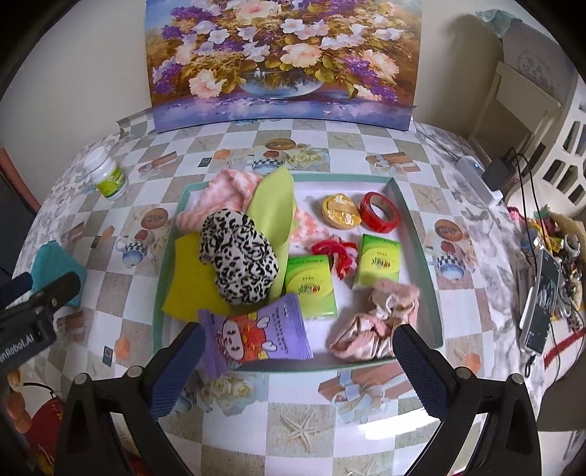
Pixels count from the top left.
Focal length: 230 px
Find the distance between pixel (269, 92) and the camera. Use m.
Close to 0.362m.
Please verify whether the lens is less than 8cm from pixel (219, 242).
nope
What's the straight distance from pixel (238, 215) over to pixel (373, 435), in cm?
About 25.6cm, straight-line.
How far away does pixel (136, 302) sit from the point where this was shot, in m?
Around 0.230m.
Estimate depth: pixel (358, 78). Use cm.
Somewhere near 32.9cm.
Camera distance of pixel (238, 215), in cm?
Roughly 19.9cm.
